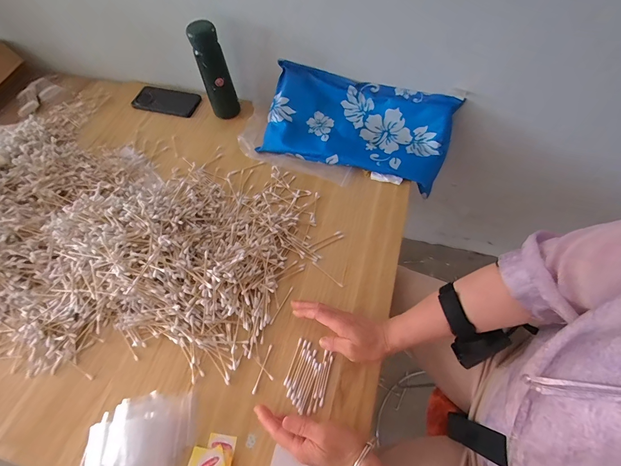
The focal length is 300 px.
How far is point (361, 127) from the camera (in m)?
0.597
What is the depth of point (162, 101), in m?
0.699
